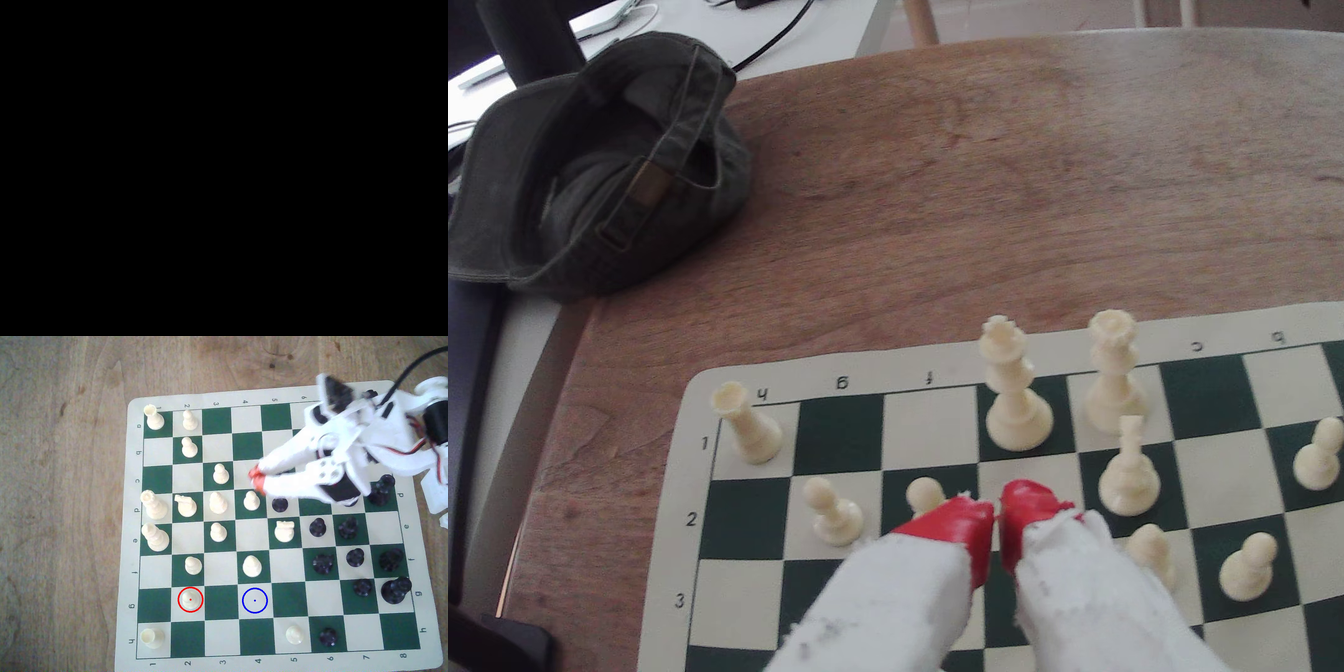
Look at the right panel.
| the dark green cap @ (594, 175) range from camera | 38.7 cm |
| straight-line distance the wooden table @ (1080, 161) to the dark green cap @ (594, 175) | 26.4 cm |
| the wooden table @ (1080, 161) distance to camera | 38.5 cm |
